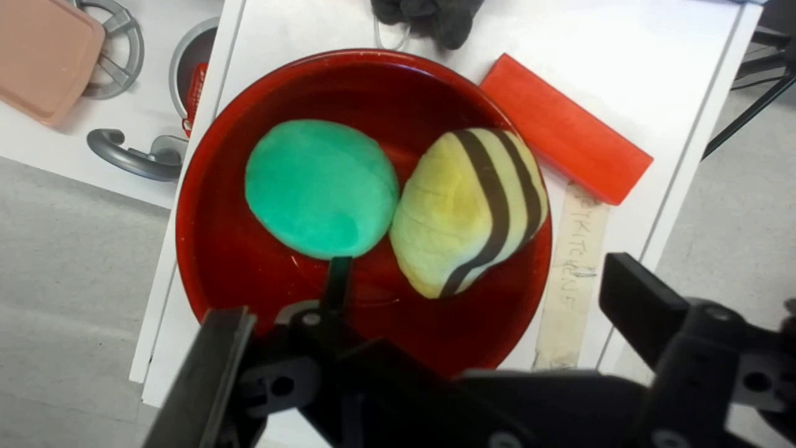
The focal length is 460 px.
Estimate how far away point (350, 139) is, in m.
0.191
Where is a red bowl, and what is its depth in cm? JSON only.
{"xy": [204, 273], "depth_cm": 19.3}
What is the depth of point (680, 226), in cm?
109.2
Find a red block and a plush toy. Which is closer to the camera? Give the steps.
Red block: at (566, 127), depth: about 22.5 cm
Plush toy: at (453, 211), depth: about 16.4 cm
Depths: 16.4 < 22.5
Closer: plush toy
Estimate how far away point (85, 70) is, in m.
0.572
